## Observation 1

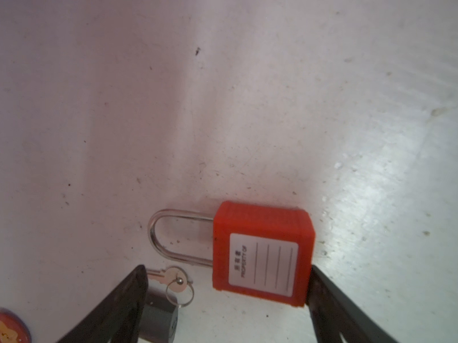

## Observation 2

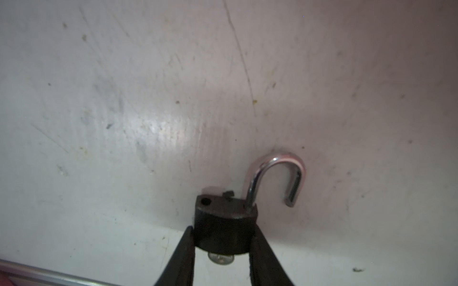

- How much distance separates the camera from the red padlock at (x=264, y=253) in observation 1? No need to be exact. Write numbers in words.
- Nine centimetres
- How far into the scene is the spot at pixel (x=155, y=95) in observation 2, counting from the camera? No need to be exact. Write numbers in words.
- Seven centimetres
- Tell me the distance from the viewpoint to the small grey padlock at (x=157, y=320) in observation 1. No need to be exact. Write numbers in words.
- Thirteen centimetres
